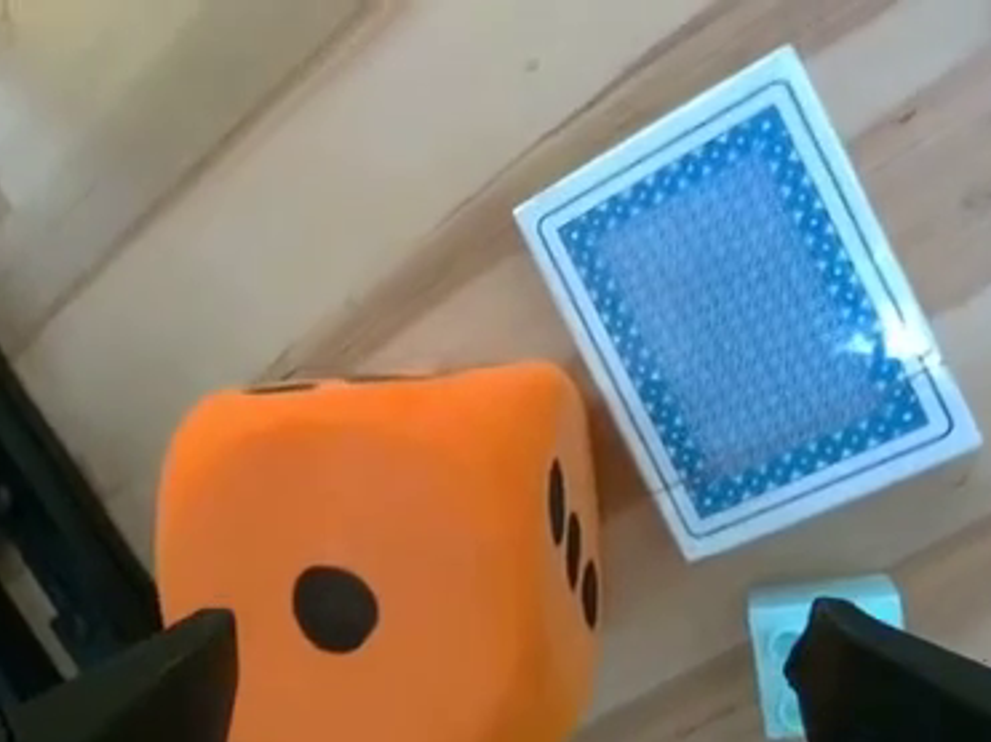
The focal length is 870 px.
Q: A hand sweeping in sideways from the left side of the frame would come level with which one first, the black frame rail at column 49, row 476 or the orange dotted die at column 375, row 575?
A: the black frame rail
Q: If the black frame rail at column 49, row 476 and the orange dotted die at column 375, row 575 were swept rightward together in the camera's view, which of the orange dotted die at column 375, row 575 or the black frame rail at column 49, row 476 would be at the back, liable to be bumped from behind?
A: the black frame rail
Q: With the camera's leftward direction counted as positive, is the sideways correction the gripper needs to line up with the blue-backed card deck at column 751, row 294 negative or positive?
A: negative
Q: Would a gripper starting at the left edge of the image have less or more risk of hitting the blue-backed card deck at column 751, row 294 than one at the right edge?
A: less
